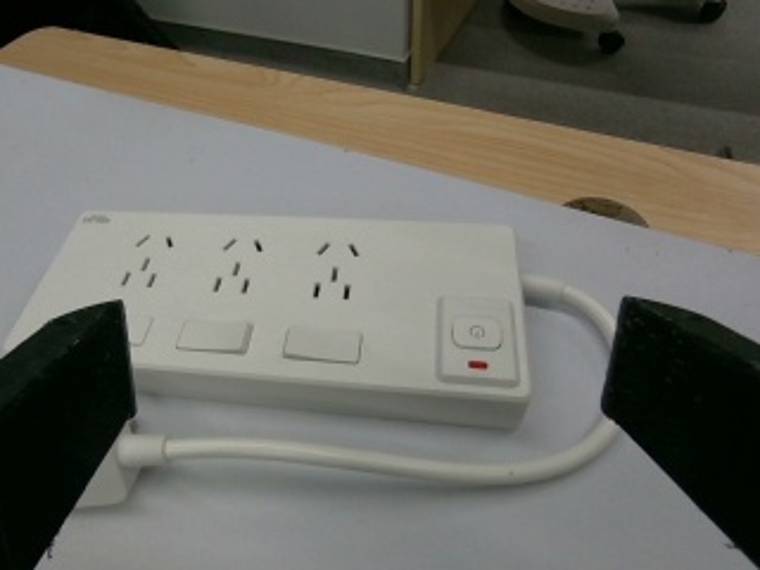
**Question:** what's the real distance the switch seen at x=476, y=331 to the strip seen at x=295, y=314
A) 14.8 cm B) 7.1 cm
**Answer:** B

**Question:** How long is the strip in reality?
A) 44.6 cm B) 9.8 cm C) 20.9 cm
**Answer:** C

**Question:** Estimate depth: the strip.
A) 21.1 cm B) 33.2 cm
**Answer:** A

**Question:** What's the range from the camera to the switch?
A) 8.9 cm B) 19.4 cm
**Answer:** B

